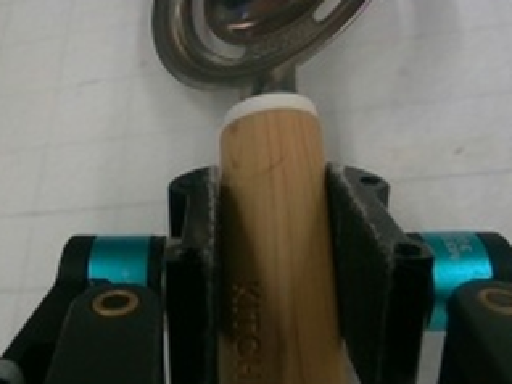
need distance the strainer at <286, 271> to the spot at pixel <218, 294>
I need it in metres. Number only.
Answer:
0.011
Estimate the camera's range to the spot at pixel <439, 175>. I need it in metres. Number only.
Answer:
0.123
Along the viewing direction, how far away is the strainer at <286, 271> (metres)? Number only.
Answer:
0.082
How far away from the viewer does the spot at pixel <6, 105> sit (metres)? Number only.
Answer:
0.158
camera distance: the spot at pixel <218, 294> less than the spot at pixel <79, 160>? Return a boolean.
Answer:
True
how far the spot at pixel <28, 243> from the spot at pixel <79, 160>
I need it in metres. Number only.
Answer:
0.025
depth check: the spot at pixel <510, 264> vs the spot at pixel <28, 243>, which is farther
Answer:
spot at pixel <28, 243>
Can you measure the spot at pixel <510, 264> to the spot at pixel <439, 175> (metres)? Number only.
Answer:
0.051
